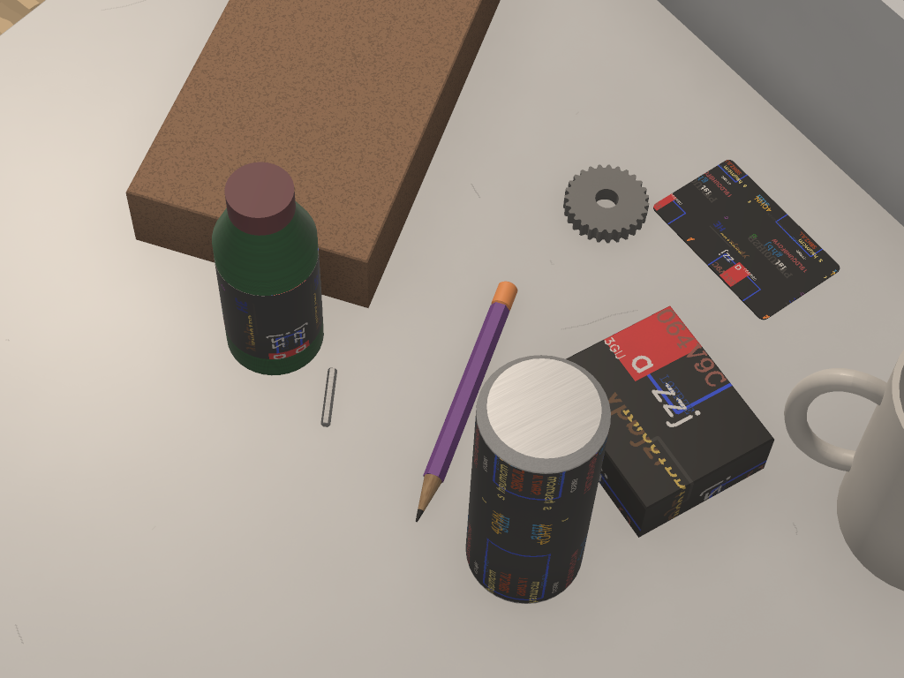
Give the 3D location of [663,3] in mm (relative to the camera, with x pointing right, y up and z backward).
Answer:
(117, 186, -987)

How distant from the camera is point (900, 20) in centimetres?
82.9

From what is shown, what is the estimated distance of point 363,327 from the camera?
0.87m

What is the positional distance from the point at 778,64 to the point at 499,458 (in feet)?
1.11

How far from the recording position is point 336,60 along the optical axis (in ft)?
2.98

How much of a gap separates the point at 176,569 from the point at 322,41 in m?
0.29

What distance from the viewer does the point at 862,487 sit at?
78.2 centimetres

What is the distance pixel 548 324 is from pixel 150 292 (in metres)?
0.20

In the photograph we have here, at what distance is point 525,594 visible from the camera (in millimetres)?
784

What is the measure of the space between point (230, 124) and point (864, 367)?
1.095 ft

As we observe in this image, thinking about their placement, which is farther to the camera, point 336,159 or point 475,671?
point 336,159

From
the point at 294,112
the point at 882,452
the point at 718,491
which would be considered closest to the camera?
the point at 882,452

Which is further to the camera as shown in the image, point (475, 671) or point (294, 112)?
point (294, 112)

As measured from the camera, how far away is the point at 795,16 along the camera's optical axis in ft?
2.93

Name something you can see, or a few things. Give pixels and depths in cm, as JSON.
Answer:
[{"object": "gear", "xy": [602, 217], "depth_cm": 89.9}]

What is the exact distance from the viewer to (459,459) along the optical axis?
0.83 m

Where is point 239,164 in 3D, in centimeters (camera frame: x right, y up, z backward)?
(-10.4, 8.5, -87.1)

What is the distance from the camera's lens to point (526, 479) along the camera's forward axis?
2.272 ft
